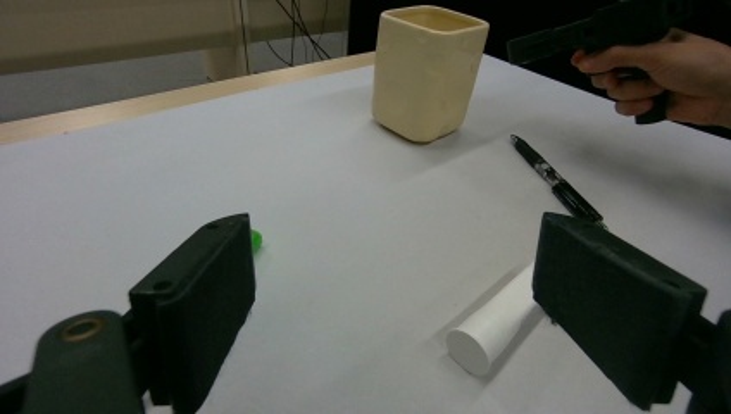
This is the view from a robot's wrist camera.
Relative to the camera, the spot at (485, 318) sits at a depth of 8.0 in.
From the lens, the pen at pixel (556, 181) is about 13.5 in away.
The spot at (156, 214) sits 11.1 in from the camera.
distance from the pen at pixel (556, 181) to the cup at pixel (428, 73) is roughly 6.0 in
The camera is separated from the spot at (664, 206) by 13.4 in.
